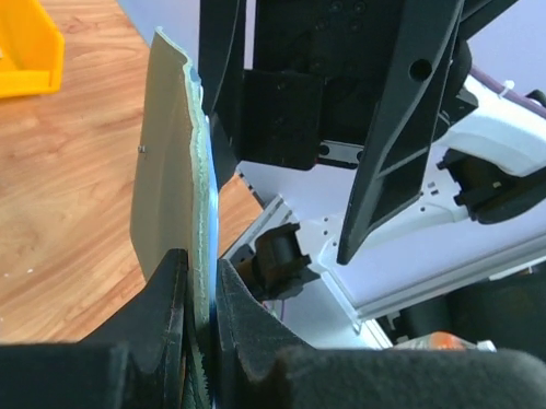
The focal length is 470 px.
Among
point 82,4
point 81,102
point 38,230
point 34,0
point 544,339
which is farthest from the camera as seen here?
point 544,339

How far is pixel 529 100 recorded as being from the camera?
49.1 cm

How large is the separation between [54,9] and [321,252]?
53.9cm

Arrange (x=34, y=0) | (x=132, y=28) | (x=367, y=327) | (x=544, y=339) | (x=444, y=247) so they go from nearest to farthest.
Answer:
(x=34, y=0)
(x=132, y=28)
(x=444, y=247)
(x=367, y=327)
(x=544, y=339)

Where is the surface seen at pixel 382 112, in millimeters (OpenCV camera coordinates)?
(42, -36, 191)

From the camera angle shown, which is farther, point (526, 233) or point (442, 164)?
point (526, 233)

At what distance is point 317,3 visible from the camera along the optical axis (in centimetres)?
22.0

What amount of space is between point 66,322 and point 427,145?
40.2 cm

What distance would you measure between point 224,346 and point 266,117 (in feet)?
0.600

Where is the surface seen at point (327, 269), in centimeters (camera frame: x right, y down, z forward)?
(6.6, 8.2, 61.4)

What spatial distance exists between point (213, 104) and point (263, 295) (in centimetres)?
48.6

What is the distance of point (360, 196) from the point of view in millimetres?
181

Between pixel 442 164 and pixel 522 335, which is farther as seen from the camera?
pixel 522 335

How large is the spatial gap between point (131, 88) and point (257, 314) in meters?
0.725

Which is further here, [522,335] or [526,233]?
[522,335]

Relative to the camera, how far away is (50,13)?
0.671 meters

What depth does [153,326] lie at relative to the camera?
83mm

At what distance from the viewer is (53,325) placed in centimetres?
45.3

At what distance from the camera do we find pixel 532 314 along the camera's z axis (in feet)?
8.232

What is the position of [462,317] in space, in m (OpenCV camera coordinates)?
(0.991, 0.602, 2.671)

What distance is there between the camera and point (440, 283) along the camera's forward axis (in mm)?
917

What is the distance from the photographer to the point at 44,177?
1.728 ft

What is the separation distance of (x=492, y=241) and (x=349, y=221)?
77.0cm
